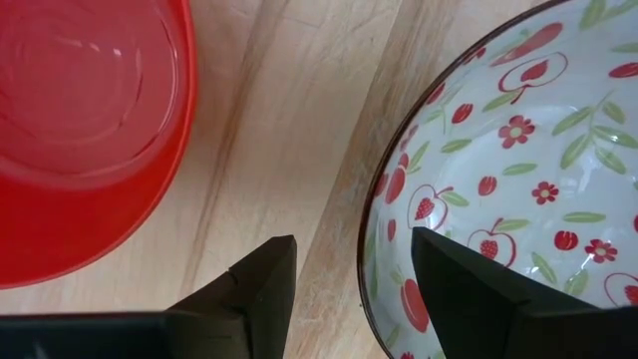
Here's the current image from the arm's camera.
gripper pushed 0.35 inches where it points... still short of the red bowl at (98,81)?
A. No B. Yes
B

gripper pushed 1.2 inches where it points... still short of the patterned bowl at (508,170)?
A. Yes B. No
B

Based on this wrist cam shot, is the patterned bowl at (508,170) left of where the TCP is now?
A. Yes B. No
B

Is the pointing axis of your fingers within 2 inches of the red bowl at (98,81)?
A. No B. Yes
A

How much higher or lower than the tool line is the patterned bowl at (508,170), as seen by the wrist camera?
up: 0.8 inches

